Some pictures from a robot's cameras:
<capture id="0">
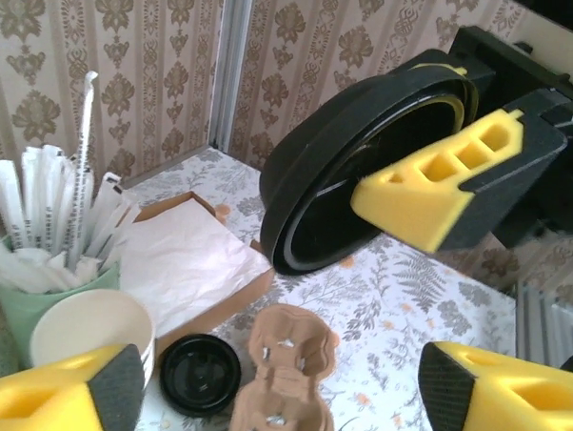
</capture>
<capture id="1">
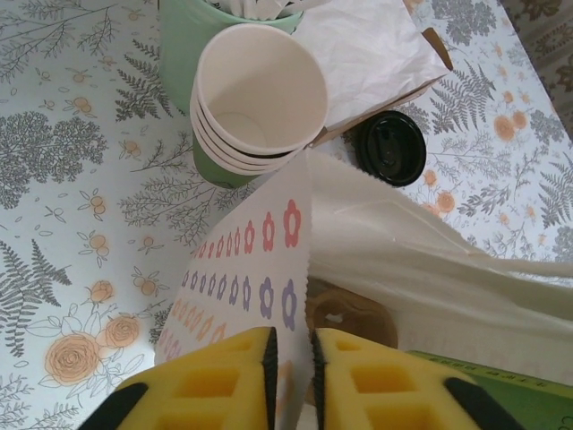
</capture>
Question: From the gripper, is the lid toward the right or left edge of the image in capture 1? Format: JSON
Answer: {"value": "right"}

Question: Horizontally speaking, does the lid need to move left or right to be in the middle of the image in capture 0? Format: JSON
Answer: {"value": "right"}

